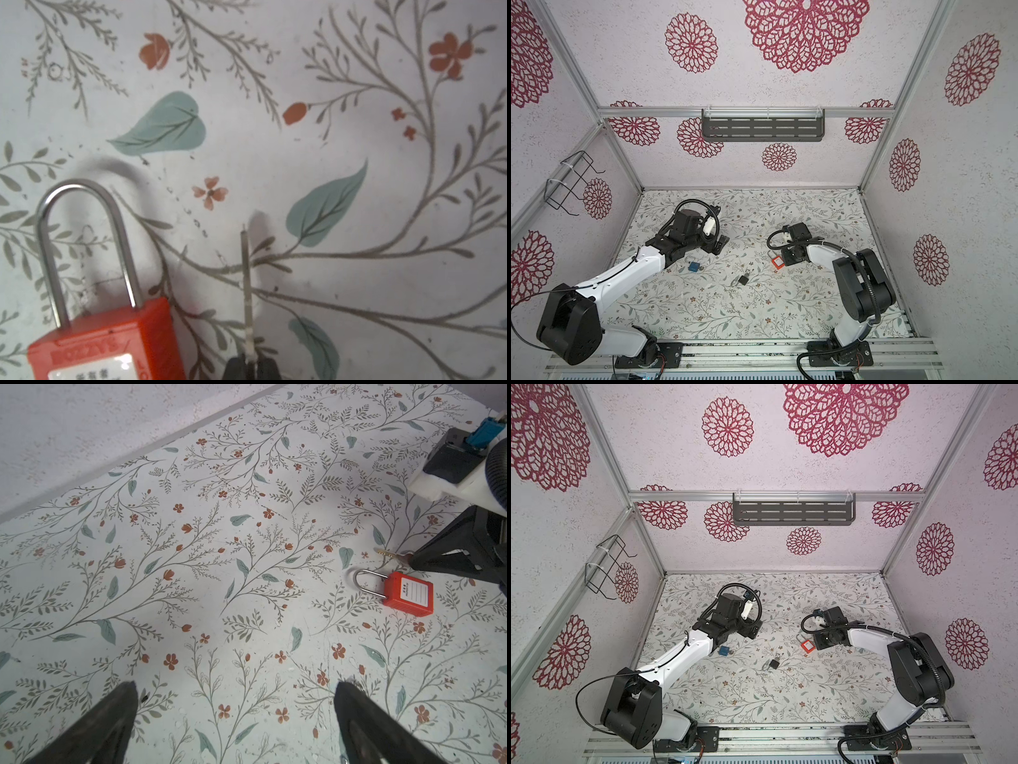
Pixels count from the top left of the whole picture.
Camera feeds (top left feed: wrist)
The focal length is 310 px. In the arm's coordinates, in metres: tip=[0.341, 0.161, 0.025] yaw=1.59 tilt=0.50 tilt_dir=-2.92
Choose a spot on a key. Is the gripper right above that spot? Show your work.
Key: pixel (247, 295)
Where the gripper would land: (249, 375)
Gap right in the picture ≈ -0.002 m
Gap up in the picture ≈ 0.021 m
Picture right, in the arm's axes = (cos(yaw), sin(yaw)) = (cos(1.59), sin(1.59)) = (-0.019, 1.000)
Picture up, in the arm's axes = (-sin(yaw), cos(yaw)) = (-1.000, -0.019)
Move = gap right × picture right + gap up × picture up = -0.002 × (-0.019, 1.000) + 0.021 × (-1.000, -0.019) = (-0.021, -0.002) m
New position = tip + move = (0.341, 0.161) + (-0.021, -0.002) = (0.320, 0.159) m
Distance to move = √((-0.021)² + (-0.002)²) = 0.021 m
Lined up (within 0.02 m)? 0.021 ≥ 0.02, so no
